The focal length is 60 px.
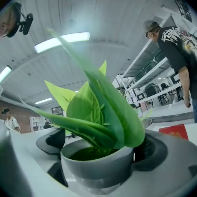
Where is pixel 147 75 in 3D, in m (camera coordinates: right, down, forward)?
(0.973, -0.455, 0.917)

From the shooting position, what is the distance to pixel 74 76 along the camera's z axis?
8.238 ft

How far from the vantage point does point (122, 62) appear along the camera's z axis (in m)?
2.378

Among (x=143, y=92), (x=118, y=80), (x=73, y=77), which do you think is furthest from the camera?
(x=118, y=80)

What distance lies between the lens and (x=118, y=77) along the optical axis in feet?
21.806

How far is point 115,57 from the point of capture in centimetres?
212.4

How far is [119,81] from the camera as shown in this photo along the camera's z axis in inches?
253.35

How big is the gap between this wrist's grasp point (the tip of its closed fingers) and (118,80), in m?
7.079

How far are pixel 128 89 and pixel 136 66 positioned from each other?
0.676 m

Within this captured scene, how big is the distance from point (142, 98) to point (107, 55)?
193.9 centimetres

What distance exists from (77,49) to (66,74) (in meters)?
1.184

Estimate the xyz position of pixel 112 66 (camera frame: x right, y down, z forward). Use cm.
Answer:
(71.1, -156.0, 262.2)

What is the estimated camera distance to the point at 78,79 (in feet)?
9.342

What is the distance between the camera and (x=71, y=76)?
247.4 cm

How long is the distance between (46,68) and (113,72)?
3.121m

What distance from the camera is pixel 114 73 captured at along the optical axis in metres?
3.137

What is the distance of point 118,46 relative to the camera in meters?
1.460

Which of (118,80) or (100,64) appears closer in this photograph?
(100,64)

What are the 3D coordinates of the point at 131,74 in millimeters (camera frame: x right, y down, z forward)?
(1055, -772, 1657)

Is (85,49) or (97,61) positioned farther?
(97,61)

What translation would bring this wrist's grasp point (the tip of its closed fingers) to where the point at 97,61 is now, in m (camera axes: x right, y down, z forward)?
(-0.026, -1.555, 1.993)

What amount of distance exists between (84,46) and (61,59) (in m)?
0.893

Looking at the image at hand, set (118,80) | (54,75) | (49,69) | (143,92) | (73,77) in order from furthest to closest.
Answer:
(118,80)
(73,77)
(54,75)
(49,69)
(143,92)

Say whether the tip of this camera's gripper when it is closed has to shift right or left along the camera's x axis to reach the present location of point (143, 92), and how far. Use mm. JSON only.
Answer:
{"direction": "right", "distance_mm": 1146}

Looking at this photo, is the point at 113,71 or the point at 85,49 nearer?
the point at 85,49

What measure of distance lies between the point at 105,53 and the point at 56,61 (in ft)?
5.641
